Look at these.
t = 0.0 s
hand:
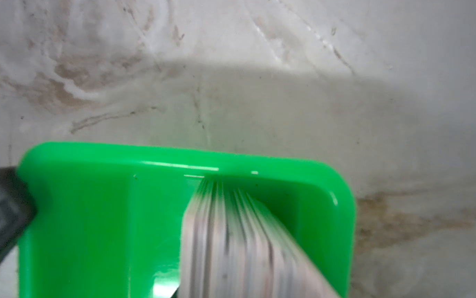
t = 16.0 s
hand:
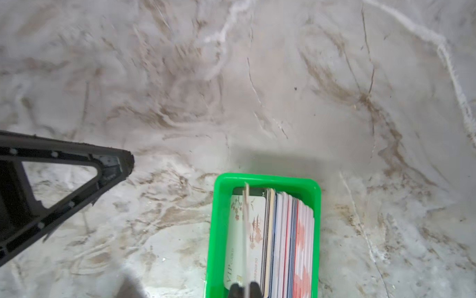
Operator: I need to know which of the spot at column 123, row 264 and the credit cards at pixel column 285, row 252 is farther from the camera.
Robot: spot at column 123, row 264
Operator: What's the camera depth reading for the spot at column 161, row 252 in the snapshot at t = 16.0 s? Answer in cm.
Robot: 24.8
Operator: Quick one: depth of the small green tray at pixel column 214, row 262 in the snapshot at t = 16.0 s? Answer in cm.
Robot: 20.7
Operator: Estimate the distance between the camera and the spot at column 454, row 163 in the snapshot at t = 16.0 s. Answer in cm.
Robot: 22.5
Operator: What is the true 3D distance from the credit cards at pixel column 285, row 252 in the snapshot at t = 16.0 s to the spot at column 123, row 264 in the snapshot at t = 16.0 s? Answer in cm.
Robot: 17.8
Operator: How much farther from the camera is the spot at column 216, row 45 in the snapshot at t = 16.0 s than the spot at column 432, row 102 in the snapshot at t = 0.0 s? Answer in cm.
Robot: 20.4
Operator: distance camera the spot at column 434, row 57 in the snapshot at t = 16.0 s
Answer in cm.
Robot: 24.8
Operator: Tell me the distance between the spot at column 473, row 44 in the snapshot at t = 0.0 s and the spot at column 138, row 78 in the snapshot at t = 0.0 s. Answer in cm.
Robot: 13.7
